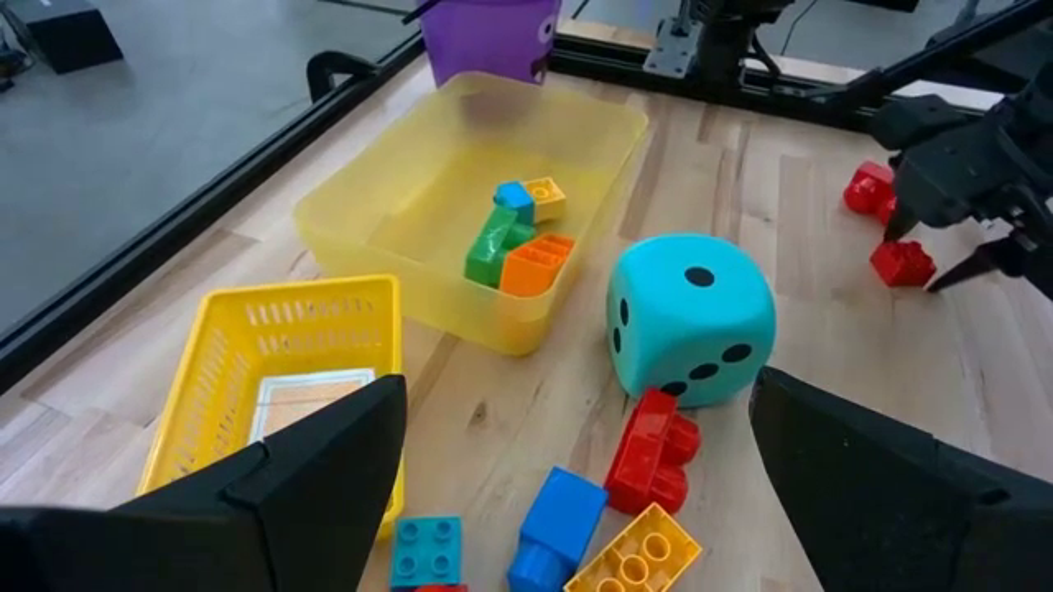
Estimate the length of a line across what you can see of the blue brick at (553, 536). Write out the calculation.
Actual span ≈ 3.0 cm
Opposite edges: (524, 524), (584, 550)
Apparent span = sqrt((584 - 524)^2 + (550 - 524)^2) = 65 px
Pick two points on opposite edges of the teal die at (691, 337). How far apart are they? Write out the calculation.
Actual span ≈ 10.5 cm
Opposite edges: (691, 234), (691, 405)
Apparent span = 405 - 234 = 171 px
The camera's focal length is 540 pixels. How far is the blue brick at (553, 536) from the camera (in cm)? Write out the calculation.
Distance = focal length * actual span / apparent span = 540 * 3.0 / 65 = 24.9 cm
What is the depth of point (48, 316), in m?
0.35
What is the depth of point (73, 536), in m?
0.04
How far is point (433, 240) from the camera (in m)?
0.44
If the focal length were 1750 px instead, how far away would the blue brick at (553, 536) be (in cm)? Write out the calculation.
Distance = focal length * actual span / apparent span = 1750 * 3.0 / 65 = 80.8 cm
